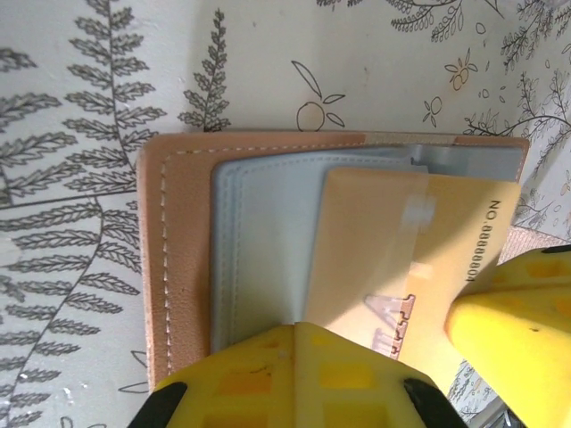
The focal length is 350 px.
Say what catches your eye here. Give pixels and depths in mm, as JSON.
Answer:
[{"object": "tan card", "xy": [374, 242], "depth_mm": 91}]

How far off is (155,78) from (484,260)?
94mm

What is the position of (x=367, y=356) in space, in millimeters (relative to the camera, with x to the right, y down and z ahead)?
(16, 29, 72)

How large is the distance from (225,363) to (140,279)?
0.97 inches

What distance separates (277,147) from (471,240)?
2.33 inches

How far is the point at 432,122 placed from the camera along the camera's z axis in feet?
0.374

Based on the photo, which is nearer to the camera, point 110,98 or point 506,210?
point 110,98

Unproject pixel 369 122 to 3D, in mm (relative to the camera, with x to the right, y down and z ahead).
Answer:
(23, -26, 97)

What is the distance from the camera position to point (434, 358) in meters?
0.110

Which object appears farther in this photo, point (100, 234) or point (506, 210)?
point (506, 210)

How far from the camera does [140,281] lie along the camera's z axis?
0.237 feet

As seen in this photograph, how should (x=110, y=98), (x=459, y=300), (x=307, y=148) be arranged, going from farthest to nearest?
(x=459, y=300), (x=307, y=148), (x=110, y=98)

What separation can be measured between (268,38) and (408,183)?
4.7 cm

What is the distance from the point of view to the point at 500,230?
9.4cm

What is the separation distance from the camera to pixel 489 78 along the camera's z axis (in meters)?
0.126

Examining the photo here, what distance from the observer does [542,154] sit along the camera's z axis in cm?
17.7

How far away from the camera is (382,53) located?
92mm

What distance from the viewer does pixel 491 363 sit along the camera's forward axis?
0.307ft
